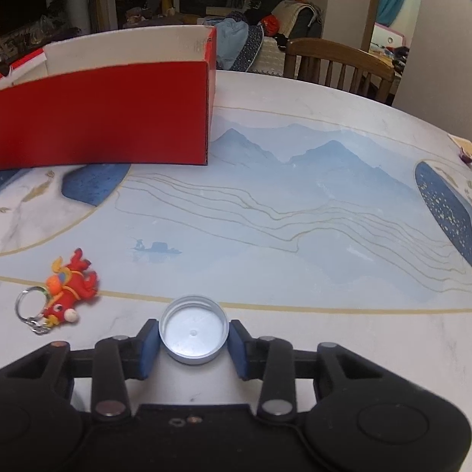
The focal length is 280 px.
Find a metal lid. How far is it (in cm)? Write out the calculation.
Pixel: (193, 325)
Opposite edges: (174, 358), (211, 300)
Size in pixels = sqrt((211 - 174)^2 + (358 - 300)^2) = 69 px
Actual size: about 3.8 cm
Distance from the camera = focal length * actual size / size in pixels = 280 * 3.8 / 69 = 15.4 cm
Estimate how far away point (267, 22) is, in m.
1.363
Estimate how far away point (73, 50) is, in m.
0.320
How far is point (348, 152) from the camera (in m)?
0.296
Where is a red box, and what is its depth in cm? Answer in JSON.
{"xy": [128, 95], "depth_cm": 20.4}
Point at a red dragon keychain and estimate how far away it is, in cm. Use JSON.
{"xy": [70, 286], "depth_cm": 17.7}
